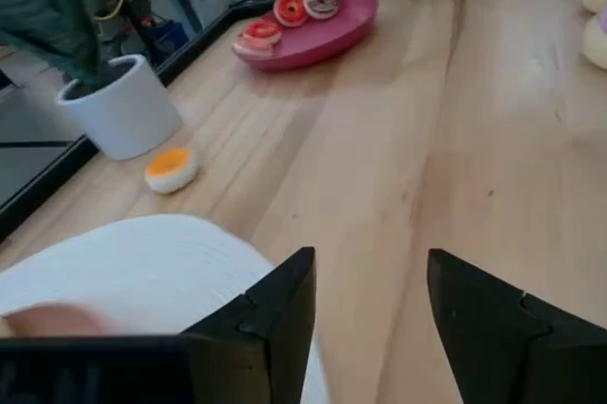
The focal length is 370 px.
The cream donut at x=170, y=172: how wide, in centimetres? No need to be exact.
Around 5 cm.
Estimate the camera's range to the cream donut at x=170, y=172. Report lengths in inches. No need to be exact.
Around 13 in.
